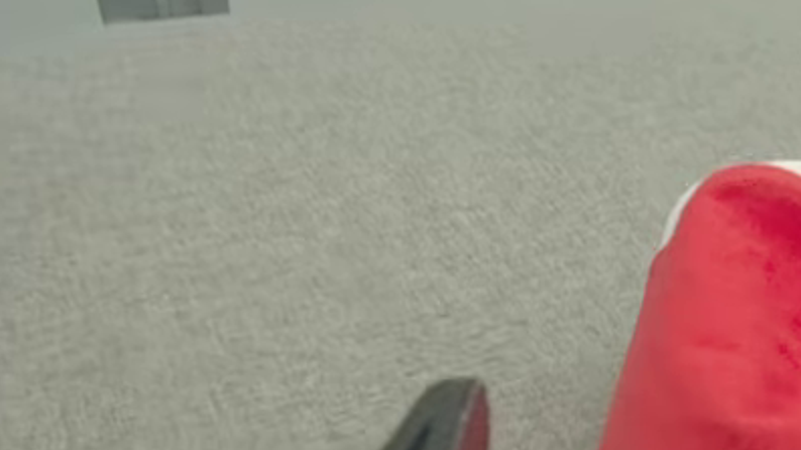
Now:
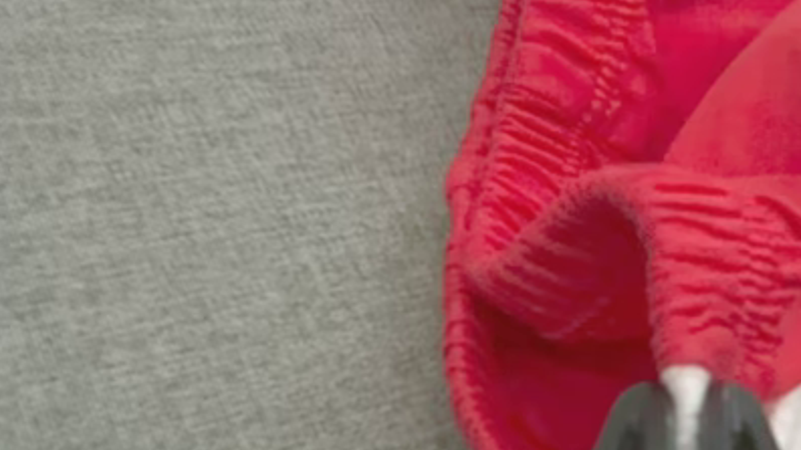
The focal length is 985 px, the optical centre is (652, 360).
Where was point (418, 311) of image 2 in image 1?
out of view
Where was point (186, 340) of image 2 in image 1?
out of view
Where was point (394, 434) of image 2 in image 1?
out of view
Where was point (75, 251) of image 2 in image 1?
out of view
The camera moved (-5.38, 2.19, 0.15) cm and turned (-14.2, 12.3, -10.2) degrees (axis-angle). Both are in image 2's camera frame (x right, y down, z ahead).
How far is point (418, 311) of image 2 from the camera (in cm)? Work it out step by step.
Same point in image 1: out of view, so can't triangulate
Estimated depth ~ 14.9 cm
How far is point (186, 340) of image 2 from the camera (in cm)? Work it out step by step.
Same point in image 1: out of view, so can't triangulate
Estimated depth ~ 13.1 cm
